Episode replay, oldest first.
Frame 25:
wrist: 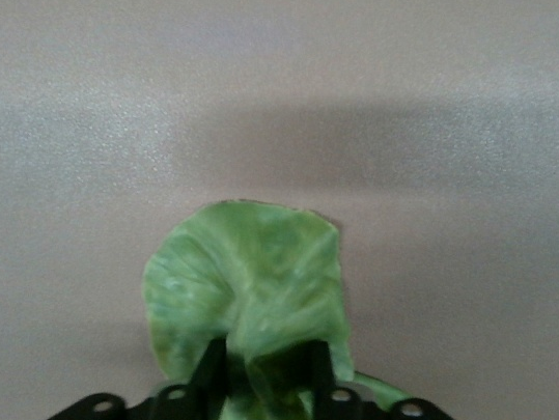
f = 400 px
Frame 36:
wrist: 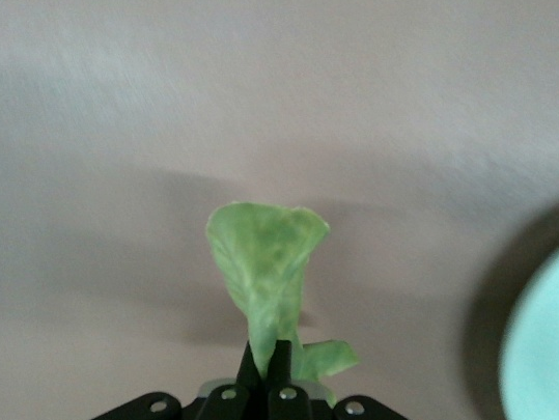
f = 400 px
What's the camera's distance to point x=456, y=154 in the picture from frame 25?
about 5.8 inches
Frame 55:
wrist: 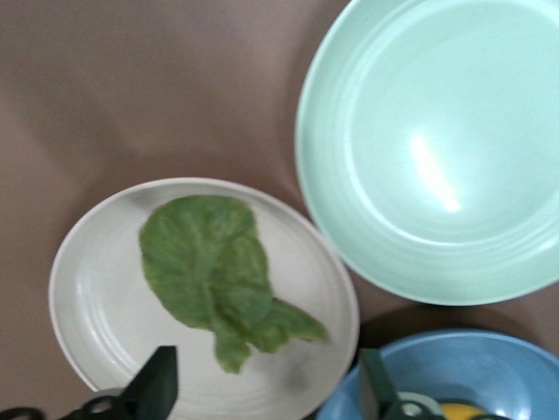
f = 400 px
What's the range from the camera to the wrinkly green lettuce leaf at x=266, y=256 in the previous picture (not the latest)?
about 5.9 inches
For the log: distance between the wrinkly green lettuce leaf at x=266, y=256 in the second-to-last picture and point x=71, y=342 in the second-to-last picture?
about 6.6 inches
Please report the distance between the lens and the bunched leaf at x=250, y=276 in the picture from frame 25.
about 5.3 inches
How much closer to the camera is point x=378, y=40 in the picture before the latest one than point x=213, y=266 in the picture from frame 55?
1.4 inches
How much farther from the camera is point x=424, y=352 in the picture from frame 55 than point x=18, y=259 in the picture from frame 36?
1.4 inches
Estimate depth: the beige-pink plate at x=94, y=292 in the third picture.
about 10.7 inches
